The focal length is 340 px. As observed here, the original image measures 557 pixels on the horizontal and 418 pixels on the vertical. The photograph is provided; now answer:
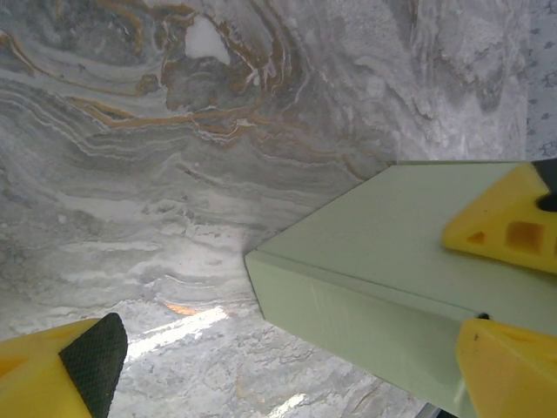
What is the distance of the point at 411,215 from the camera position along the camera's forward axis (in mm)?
163

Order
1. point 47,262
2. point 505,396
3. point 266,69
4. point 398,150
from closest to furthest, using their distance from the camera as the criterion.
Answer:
point 505,396
point 47,262
point 266,69
point 398,150

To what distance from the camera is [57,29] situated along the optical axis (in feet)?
0.35

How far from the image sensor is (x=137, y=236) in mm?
128

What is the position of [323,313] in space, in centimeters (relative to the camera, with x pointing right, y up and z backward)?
(1.6, -4.1, -13.5)

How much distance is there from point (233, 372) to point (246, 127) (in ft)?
0.38

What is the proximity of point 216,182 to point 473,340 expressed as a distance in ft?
0.36

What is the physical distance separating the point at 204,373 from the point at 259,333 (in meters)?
0.03

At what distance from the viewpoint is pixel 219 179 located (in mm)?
152

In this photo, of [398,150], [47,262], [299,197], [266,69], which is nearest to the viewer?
[47,262]

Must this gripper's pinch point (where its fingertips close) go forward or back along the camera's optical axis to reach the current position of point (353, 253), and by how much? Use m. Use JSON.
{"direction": "forward", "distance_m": 0.047}

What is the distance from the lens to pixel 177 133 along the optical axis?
5.38 inches

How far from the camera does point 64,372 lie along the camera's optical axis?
0.232ft

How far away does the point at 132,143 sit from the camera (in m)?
0.12

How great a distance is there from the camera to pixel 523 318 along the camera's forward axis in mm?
90

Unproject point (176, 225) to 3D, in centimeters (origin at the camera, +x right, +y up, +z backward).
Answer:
(-4.3, -0.7, -13.9)

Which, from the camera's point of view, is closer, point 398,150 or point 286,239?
point 286,239

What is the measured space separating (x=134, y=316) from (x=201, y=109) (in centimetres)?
8.7

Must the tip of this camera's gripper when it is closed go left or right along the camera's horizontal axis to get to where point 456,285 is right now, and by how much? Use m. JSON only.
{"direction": "right", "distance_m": 0.054}

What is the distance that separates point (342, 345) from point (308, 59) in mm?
146

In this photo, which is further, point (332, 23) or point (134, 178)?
point (332, 23)

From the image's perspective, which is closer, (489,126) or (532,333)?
(532,333)

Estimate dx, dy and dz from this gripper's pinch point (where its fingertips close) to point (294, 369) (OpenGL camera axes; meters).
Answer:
(0.005, -0.056, -0.100)

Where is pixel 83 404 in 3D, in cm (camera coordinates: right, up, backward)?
(-4.5, -4.5, -7.7)

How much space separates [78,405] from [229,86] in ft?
0.42

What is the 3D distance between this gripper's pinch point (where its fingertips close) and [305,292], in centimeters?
4.5

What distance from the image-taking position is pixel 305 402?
0.20 m
